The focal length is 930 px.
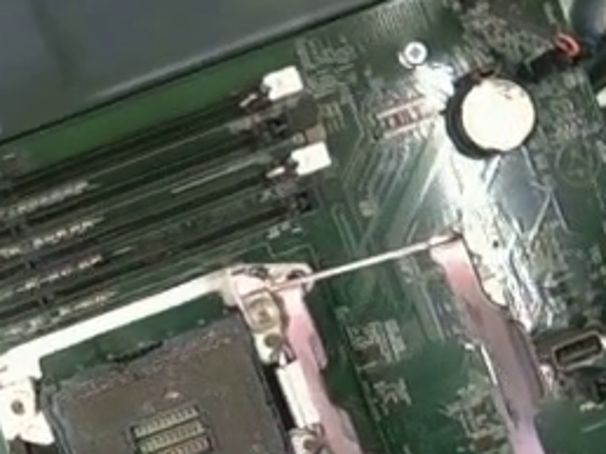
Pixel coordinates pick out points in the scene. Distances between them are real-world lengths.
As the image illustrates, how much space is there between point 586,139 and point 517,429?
0.083 meters

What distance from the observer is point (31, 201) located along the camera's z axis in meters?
0.247

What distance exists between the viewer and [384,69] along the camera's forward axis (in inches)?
10.48

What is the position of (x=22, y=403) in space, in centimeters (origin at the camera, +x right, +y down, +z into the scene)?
(-7.5, 4.7, 24.2)

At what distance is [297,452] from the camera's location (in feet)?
0.840

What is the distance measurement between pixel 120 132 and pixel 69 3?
0.096 meters

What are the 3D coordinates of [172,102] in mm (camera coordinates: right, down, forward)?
(-36, -34, 255)

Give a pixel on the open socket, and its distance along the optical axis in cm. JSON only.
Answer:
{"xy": [165, 412], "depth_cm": 24.9}

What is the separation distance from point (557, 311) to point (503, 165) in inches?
1.70

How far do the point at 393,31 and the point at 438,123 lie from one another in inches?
1.12

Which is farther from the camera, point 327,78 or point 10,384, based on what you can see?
point 327,78

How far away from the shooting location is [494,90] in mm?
265

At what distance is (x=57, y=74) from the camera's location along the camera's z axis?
0.201 metres

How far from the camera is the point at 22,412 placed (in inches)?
9.49

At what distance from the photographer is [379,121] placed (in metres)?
0.265

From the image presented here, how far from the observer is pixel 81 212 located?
24.9 centimetres
